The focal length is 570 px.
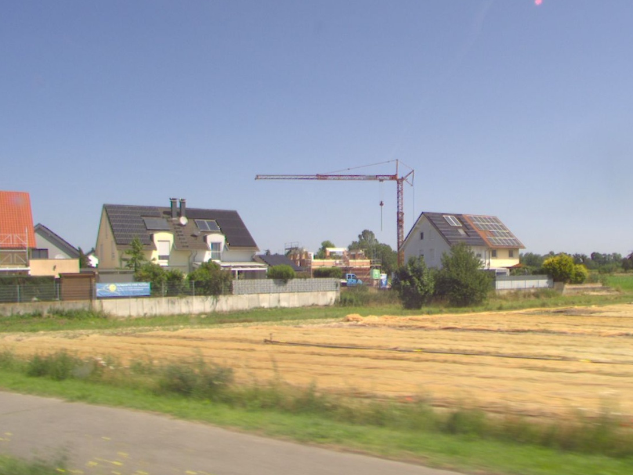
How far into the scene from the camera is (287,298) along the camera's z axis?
175 ft

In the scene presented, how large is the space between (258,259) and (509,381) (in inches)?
2056

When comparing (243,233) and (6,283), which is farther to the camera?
(243,233)

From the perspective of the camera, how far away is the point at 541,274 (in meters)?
74.1

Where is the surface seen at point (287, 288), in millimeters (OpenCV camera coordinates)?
(-2616, 4622, 53294)

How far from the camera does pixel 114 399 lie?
9.65 meters

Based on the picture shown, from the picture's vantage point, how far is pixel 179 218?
6471cm

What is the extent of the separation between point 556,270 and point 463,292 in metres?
22.3

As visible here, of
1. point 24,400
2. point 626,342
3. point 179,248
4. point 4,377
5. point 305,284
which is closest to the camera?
point 24,400

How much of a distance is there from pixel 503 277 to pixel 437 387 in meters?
60.6

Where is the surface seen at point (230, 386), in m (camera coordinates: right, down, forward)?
(-1.42, 2.39, 9.52)

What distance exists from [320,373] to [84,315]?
34.6 metres

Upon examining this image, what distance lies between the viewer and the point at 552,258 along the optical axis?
2836 inches

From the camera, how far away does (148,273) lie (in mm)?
47622

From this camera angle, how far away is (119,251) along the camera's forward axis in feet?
189

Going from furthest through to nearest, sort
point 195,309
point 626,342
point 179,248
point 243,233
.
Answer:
1. point 243,233
2. point 179,248
3. point 195,309
4. point 626,342

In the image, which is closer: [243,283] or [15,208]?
[243,283]

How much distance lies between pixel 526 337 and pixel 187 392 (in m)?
18.8

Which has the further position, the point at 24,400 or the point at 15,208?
the point at 15,208

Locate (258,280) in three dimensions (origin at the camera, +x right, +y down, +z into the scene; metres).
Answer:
(-6.29, 4.58, 63.61)

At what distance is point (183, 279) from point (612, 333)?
1346 inches

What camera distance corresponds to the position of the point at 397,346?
20969 mm

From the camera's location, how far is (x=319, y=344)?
2303cm
